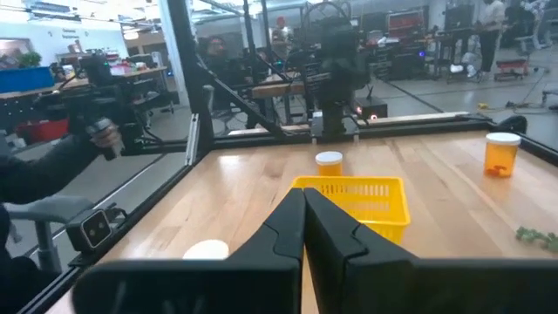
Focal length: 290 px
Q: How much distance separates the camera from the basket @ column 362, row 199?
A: 40.6 centimetres
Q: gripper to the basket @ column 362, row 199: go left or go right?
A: right
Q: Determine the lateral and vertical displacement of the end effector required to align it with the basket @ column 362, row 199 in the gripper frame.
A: right: 10.9 centimetres, down: 14.4 centimetres
